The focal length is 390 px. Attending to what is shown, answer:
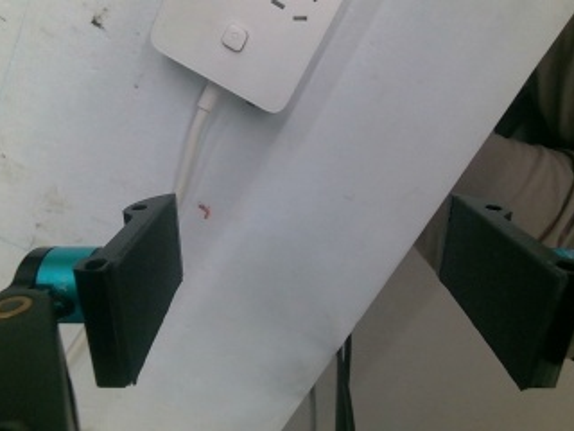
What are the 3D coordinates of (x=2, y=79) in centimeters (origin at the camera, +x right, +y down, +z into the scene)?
(-18.3, -8.7, 24.1)

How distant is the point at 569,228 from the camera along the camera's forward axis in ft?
1.38

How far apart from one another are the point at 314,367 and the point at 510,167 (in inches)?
12.13

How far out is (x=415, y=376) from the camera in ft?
3.85

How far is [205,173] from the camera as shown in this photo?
10.39 inches

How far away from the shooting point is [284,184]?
268 mm

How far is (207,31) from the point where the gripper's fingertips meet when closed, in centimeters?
15.5

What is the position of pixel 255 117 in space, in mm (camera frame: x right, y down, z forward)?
(-21, -64, 255)

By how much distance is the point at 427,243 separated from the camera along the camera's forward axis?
1.470ft

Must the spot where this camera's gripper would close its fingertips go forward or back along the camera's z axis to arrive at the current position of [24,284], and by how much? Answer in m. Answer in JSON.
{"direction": "back", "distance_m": 0.036}

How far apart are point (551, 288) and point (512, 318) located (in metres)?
0.01

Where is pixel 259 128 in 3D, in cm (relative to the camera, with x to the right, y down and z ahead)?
(-1.9, -5.8, 25.7)

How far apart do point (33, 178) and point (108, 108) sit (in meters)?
0.07

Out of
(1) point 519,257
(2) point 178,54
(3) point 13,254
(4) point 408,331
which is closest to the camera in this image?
(1) point 519,257

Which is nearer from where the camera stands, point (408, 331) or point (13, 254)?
point (13, 254)

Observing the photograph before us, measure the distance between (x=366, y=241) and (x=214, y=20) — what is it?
0.17m

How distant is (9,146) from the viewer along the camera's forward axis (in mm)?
253

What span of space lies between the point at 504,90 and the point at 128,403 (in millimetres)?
366

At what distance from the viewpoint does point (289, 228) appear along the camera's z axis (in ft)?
0.91

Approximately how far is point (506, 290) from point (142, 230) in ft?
0.27

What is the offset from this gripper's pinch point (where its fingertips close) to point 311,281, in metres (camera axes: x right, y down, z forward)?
(0.011, 0.042, 0.177)

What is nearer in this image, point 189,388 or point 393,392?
point 189,388

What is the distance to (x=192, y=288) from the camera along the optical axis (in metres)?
0.29

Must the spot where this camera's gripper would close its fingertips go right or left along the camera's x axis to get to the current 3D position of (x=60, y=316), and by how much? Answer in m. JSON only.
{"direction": "left", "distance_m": 0.053}

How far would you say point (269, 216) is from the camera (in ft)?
0.90

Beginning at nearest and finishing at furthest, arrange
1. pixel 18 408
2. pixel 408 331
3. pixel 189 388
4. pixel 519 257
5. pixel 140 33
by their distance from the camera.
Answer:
pixel 18 408 → pixel 519 257 → pixel 140 33 → pixel 189 388 → pixel 408 331

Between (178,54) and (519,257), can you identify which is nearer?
(519,257)
